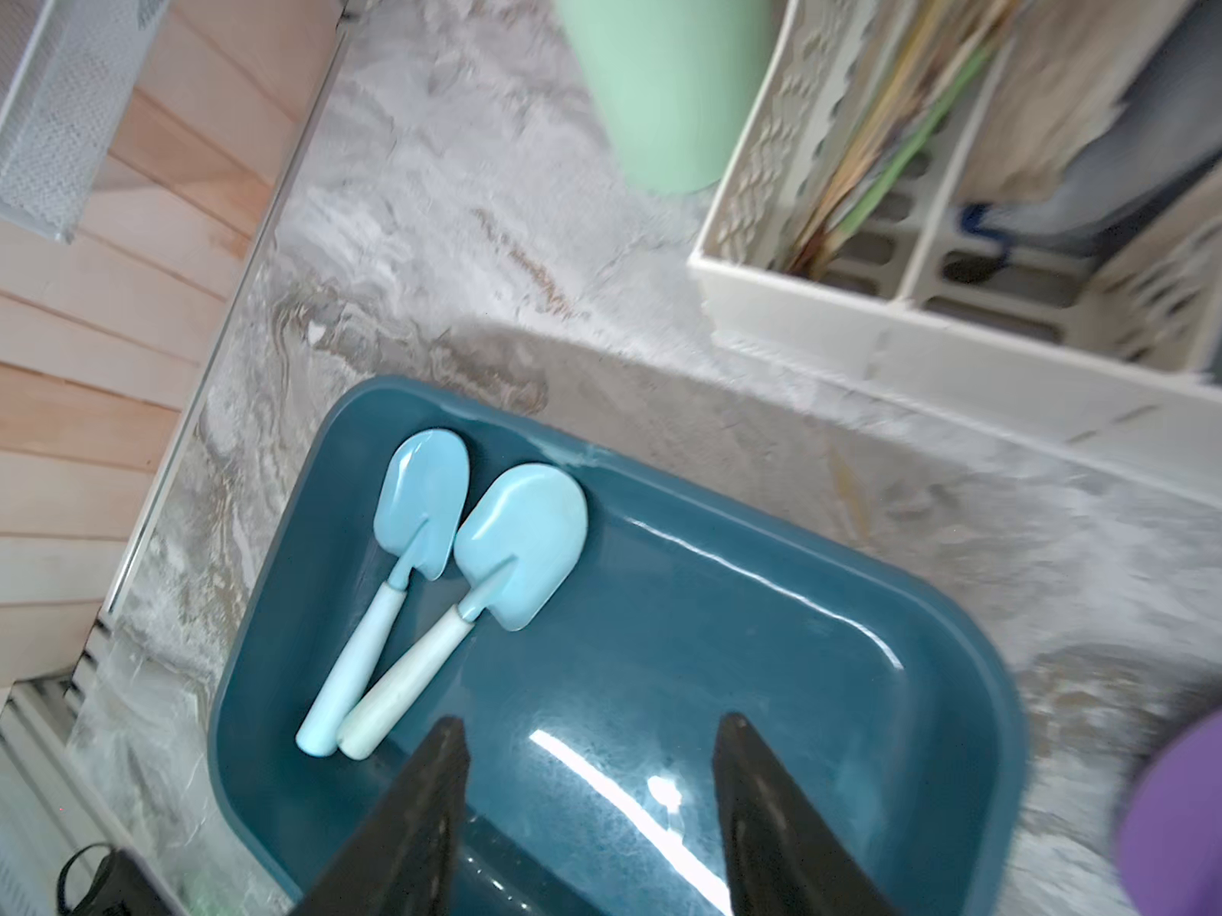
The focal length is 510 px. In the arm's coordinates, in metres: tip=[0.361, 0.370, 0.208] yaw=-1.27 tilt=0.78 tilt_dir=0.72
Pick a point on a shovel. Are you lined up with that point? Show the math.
Shovel: at (427, 480)
Going straight down, the gripper lands at: (737, 643)
Gap right in the image ≈ -0.187 m
Gap up in the image ≈ 0.087 m
Image right, in the arm's axes = (cos(yaw), sin(yaw)) = (cos(-1.27), sin(-1.27)) = (0.296, -0.955)
Image up, in the arm's axes = (-sin(yaw), cos(yaw)) = (0.955, 0.296)
Move = gap right * image right + gap up * image up = -0.187 * (0.296, -0.955) + 0.087 * (0.955, 0.296) = (0.028, 0.204) m
Goal = tip + move = (0.361, 0.370) + (0.028, 0.204) = (0.389, 0.574) m
Distance to move = sqrt(0.028^2 + 0.204^2) = 0.206 m
Lined up (within 0.02 m)? 0.206 >= 0.02, so no
